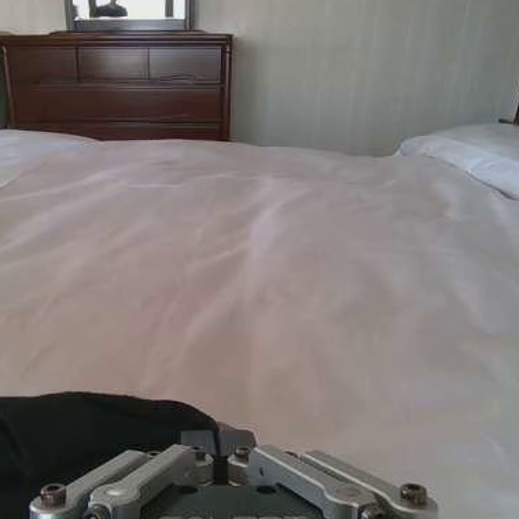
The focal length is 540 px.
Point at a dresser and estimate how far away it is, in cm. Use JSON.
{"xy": [106, 85], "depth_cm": 259.6}
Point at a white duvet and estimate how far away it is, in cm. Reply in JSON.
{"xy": [387, 315], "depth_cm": 44.5}
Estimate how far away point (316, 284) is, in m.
0.492
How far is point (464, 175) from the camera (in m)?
0.959
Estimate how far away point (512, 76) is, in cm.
280.4
